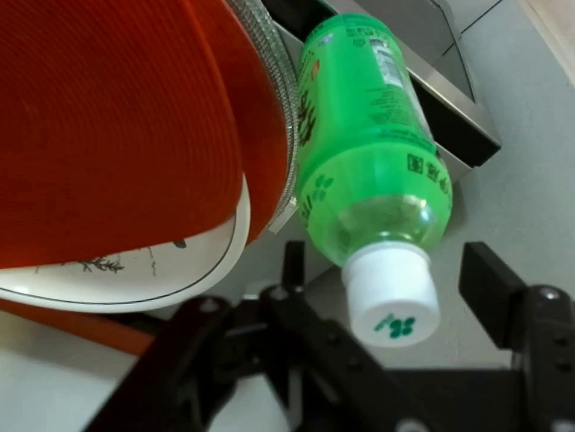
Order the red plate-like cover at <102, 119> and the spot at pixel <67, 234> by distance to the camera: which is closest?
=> red plate-like cover at <102, 119>
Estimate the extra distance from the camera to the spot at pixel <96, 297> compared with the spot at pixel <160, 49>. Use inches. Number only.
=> 8.1
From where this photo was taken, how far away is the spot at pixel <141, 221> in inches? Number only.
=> 13.6
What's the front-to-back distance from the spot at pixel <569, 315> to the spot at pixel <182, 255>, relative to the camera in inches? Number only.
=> 10.7
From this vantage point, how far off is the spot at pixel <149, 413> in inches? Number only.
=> 3.2
